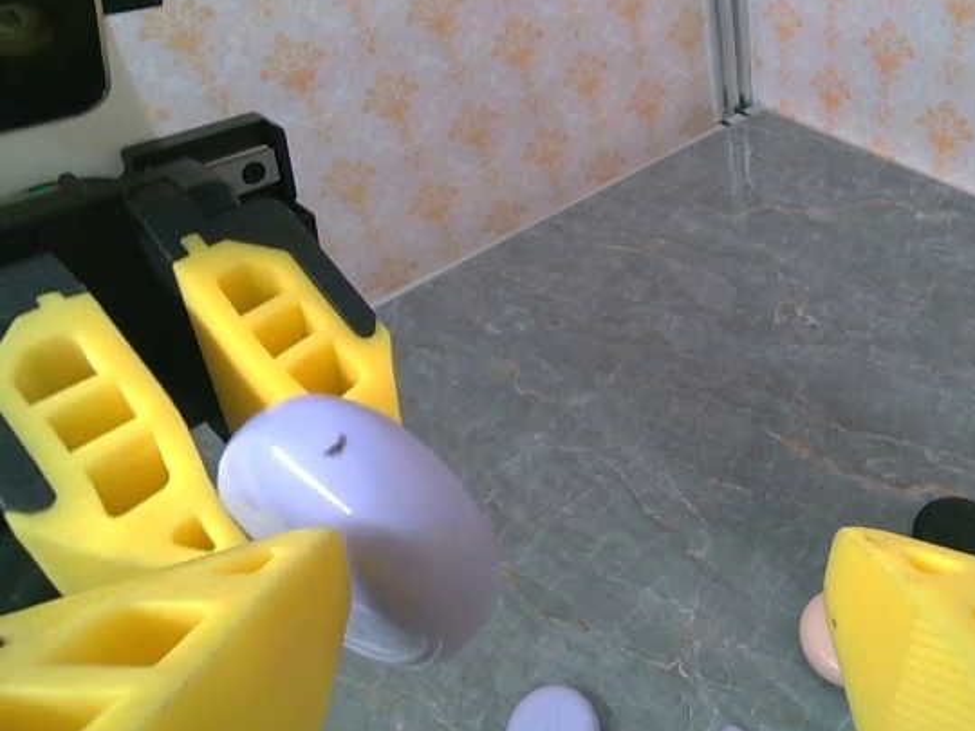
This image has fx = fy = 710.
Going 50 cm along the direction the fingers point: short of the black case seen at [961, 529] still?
Nope
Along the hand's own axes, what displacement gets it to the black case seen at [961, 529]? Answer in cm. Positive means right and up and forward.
20.8, -21.4, 22.4
